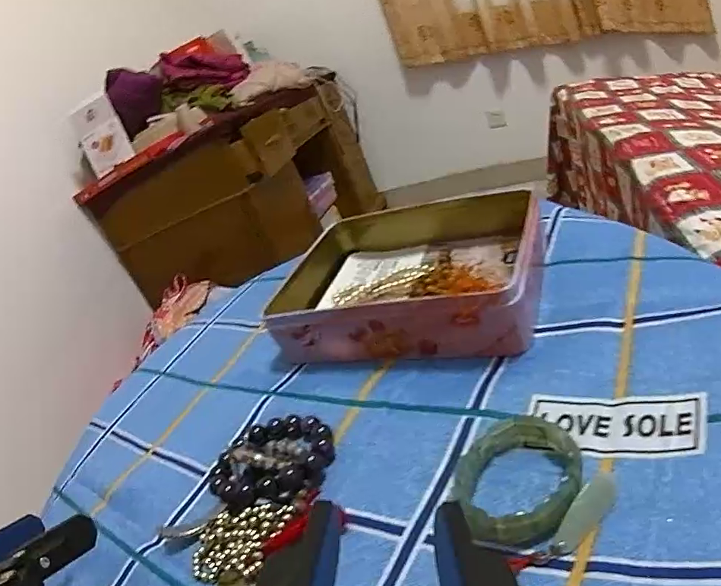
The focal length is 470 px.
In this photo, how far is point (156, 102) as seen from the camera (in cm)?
137.2

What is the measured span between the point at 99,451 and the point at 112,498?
0.257ft

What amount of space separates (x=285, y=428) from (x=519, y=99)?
84.21 inches

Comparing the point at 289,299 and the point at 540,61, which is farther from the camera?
the point at 540,61

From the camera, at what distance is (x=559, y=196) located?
1.440m

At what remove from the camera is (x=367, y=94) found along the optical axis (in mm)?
2141

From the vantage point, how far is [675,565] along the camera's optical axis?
12.4 cm

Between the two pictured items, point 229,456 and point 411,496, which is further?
point 229,456

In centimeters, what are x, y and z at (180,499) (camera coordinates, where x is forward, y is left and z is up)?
(27.2, 12.3, -13.2)

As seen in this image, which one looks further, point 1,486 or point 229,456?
point 1,486

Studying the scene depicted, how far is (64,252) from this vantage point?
1239 mm

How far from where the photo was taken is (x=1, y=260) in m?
1.017

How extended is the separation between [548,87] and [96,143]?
1859 mm

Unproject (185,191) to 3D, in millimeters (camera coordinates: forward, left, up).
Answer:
(1267, 498, 310)

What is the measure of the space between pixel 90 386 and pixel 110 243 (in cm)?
48.5

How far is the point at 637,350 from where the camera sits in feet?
0.749

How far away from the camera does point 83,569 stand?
236mm
